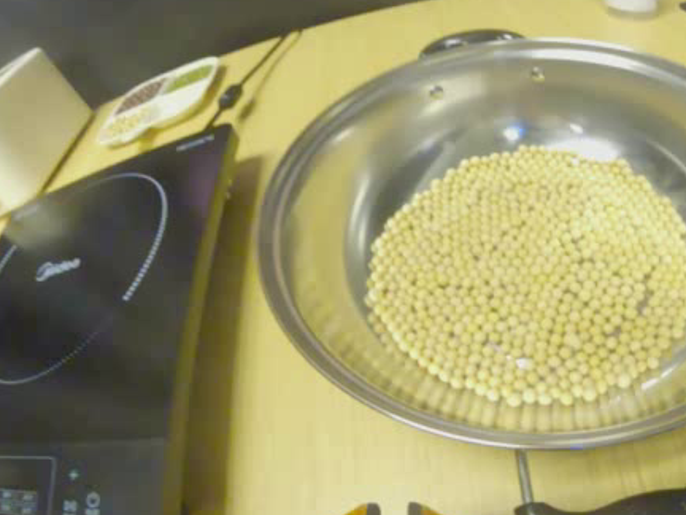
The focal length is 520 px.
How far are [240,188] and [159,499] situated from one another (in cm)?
29.5

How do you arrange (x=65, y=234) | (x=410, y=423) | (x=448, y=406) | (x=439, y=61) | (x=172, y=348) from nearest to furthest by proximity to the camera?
(x=410, y=423), (x=448, y=406), (x=172, y=348), (x=439, y=61), (x=65, y=234)

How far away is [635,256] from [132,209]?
0.332 metres

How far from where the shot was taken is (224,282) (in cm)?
35.1

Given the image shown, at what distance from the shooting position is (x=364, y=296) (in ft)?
0.963

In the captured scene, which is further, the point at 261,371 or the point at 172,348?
the point at 261,371

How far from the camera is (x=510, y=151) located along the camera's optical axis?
13.07 inches

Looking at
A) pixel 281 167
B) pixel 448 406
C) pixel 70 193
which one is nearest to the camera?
pixel 448 406

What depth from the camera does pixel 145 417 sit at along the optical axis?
221 mm

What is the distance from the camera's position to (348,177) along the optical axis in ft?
1.010

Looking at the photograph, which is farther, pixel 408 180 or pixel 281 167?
pixel 408 180

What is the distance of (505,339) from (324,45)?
495mm

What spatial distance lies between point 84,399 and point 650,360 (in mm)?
291

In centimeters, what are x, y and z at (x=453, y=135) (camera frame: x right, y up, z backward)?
(7.3, 9.5, -33.4)

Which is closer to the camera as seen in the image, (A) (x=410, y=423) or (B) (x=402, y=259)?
(A) (x=410, y=423)

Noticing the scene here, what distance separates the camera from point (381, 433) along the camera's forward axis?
0.243 metres

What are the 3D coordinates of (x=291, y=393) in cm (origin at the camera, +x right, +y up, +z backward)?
(-3.0, -8.5, -27.5)

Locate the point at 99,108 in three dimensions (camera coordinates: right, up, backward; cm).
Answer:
(-37.3, 26.2, -68.7)

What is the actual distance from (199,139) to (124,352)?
0.216 metres

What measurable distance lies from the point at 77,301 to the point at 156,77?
514 mm

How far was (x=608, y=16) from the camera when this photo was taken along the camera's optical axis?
1.529 ft

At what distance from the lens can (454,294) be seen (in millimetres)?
276

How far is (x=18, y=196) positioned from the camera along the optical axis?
0.535 m
